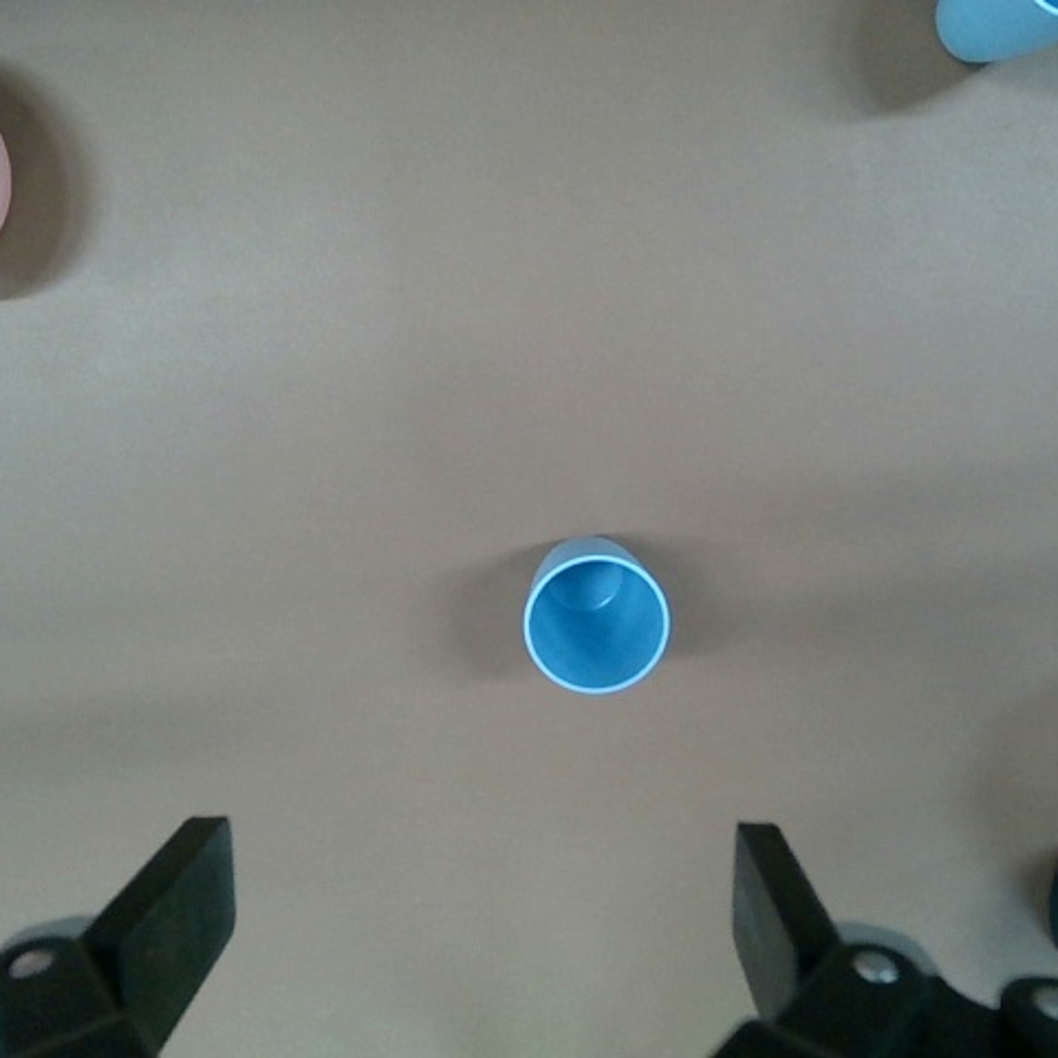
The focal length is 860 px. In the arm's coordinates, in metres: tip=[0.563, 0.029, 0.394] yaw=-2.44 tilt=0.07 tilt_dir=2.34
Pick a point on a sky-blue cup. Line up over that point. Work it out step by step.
Sky-blue cup: pixel (598, 611)
Spot straight below the gripper: (522, 514)
Gap right in the picture ≈ 0.049 m
Gap up in the picture ≈ -0.063 m
Picture right, in the arm's axes = (cos(yaw), sin(yaw)) = (cos(-2.44), sin(-2.44)) = (-0.764, -0.645)
Picture up, in the arm's axes = (-sin(yaw), cos(yaw)) = (0.645, -0.764)
Move = gap right × picture right + gap up × picture up = 0.049 × (-0.764, -0.645) + (-0.063) × (0.645, -0.764) = (-0.078, 0.017) m
Target = tip + move = (0.563, 0.029) + (-0.078, 0.017) = (0.485, 0.046) m
Length of the move = √((-0.078)² + 0.017²) = 0.080 m
Lined up before moving (within 0.02 m)? 0.080 ≥ 0.02, so no
